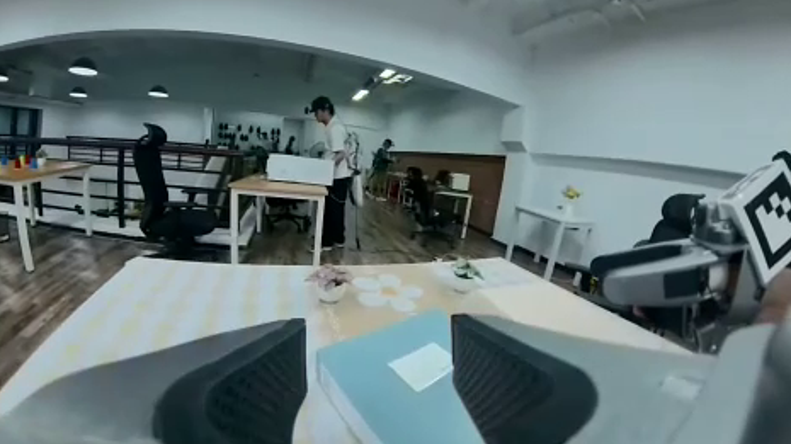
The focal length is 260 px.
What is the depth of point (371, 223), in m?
4.127
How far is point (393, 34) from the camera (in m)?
2.517
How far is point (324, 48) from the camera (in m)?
2.325
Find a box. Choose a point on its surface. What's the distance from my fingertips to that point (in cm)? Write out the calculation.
Where the fingertips would meet: pixel (391, 308), depth: about 11.0 cm
Box: pixel (284, 169), depth: about 229.0 cm
Forward = object depth - fingertip depth = 229.0 - 11.0 = 218.0 cm
Right of the fingertips: about -83.0 cm
Down from the fingertips: about -25.1 cm
Total distance = sqrt(forward^2 + right^2 + down^2) = sqrt(218.0^2 + (-83.0)^2 + (-25.1)^2) = 234.6 cm
